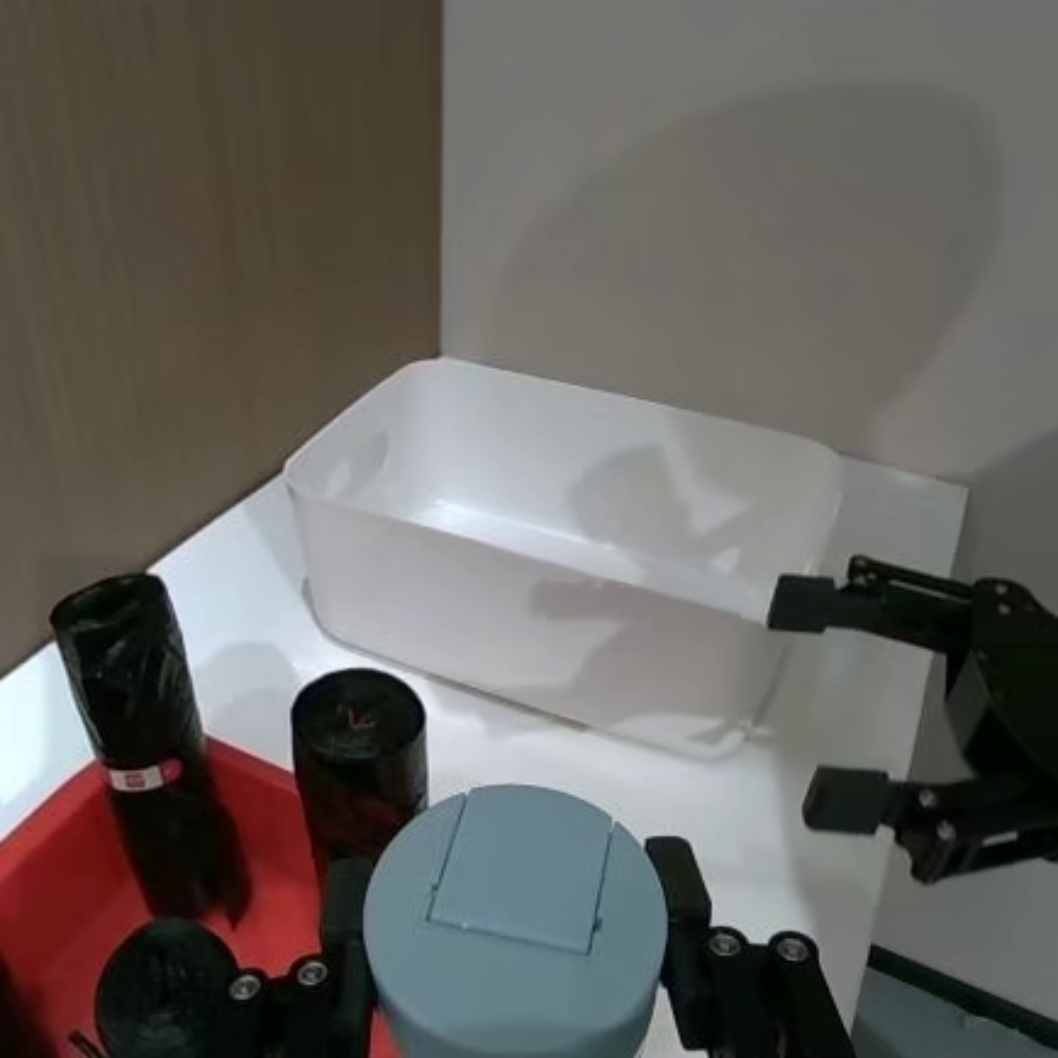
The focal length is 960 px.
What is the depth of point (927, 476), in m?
0.796
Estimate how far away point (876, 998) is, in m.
1.069
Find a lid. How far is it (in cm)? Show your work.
Position in the image: (513, 903)
Edge pixels: (365, 947), (664, 923)
Size in the image = √((664 − 365)² + (947 − 923)²) = 300 px
Physical size ≈ 5.0 cm
Depth = focal length × physical size ÷ size in the image = 960 × 5.0 ÷ 300 = 16.0 cm
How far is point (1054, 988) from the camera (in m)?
1.019
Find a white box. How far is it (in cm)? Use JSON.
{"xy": [617, 608], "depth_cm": 48.1}
